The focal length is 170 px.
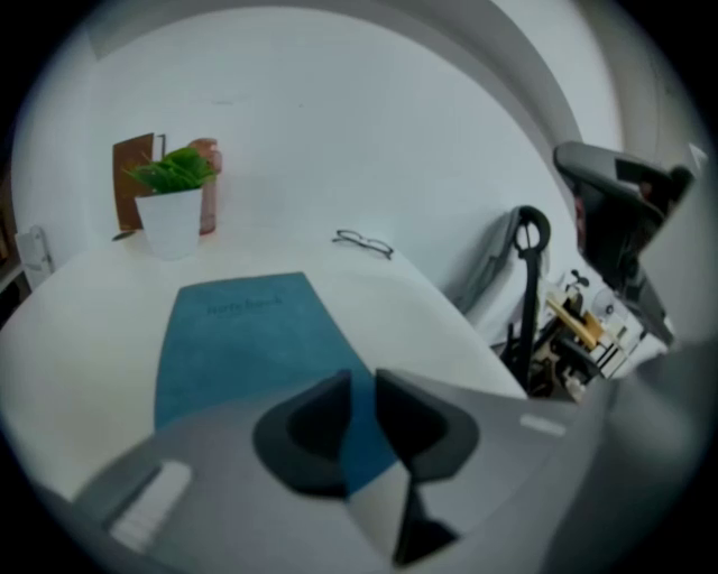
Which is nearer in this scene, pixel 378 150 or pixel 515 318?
pixel 378 150

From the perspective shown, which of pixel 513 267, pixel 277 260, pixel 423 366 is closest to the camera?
pixel 423 366

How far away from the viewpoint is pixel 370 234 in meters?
0.443

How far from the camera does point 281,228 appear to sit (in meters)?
0.371

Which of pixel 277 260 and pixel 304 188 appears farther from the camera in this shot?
pixel 304 188

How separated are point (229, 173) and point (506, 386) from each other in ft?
2.004

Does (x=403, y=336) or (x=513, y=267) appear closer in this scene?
(x=403, y=336)

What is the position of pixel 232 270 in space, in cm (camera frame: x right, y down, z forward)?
(-17.8, -2.3, 20.1)

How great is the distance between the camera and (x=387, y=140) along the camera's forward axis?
0.317 m

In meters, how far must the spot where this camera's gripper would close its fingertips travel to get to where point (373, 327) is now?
0.078

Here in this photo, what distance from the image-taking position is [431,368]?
0.158 meters

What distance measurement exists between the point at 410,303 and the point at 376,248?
0.185 meters

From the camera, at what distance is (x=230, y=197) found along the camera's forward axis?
0.299m

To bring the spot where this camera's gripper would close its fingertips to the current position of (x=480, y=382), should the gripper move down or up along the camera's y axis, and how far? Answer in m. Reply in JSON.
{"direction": "down", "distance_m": 0.055}

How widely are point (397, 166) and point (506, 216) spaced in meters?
0.478

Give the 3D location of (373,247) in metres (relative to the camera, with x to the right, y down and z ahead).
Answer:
(0.027, -0.093, 0.385)

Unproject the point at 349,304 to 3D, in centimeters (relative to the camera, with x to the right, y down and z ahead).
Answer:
(-1.5, 2.1, 20.9)

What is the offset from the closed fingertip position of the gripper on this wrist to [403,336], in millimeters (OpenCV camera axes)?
(40, 4, 76)

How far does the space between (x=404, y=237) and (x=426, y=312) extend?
0.991 feet

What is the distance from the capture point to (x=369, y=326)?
18.6 centimetres

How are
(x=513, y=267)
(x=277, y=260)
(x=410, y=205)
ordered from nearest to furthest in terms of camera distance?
(x=277, y=260)
(x=410, y=205)
(x=513, y=267)

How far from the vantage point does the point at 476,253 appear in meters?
0.589

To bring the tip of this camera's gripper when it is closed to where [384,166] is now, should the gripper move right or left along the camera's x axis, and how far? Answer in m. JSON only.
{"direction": "right", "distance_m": 0.047}

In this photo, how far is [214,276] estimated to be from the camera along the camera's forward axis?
0.182 metres

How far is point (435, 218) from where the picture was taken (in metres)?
0.462

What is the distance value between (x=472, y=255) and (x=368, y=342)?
627 mm

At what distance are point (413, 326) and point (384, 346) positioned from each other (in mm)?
55
